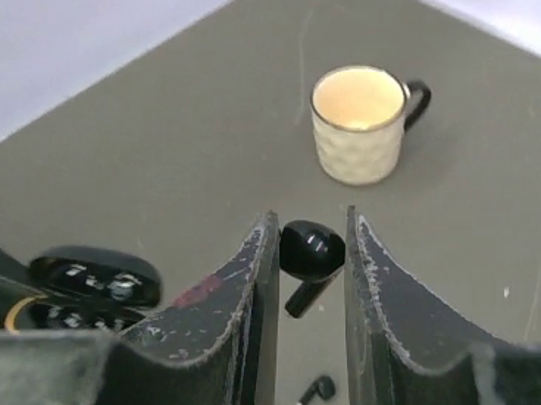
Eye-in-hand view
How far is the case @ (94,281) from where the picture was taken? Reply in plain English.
The range from the camera to the case @ (94,281) is 0.239m.
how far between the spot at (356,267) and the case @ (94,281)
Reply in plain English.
The distance of the spot at (356,267) from the case @ (94,281) is about 0.158m.
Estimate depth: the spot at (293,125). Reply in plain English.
Measured from the camera, the spot at (293,125) is 0.633m away.
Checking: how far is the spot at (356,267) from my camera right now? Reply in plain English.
In this image, the depth of the spot at (356,267) is roughly 0.107m.
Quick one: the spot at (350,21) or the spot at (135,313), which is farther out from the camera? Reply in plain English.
Comparing how far the spot at (135,313) and the spot at (350,21) are from the camera, the farther is the spot at (350,21).
